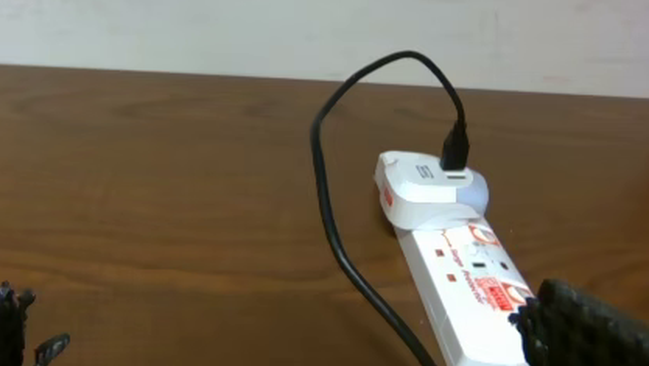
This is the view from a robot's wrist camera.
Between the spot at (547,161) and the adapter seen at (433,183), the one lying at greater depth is the spot at (547,161).
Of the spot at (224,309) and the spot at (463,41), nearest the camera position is the spot at (224,309).
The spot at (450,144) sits 36.5cm from the camera.
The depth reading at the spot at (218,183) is 42.5cm.
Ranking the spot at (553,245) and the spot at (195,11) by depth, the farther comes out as the spot at (195,11).
